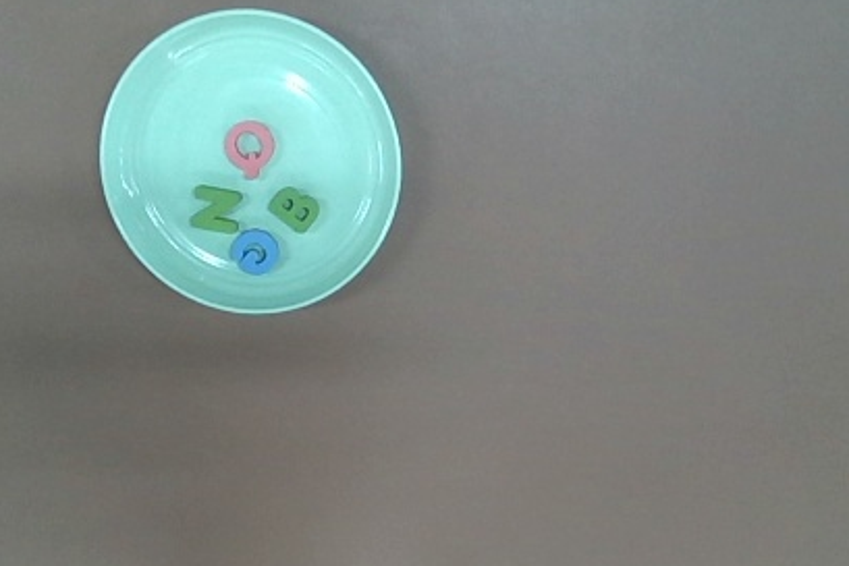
Measured across, the green plate seen at <345, 115> comes to twenty centimetres.
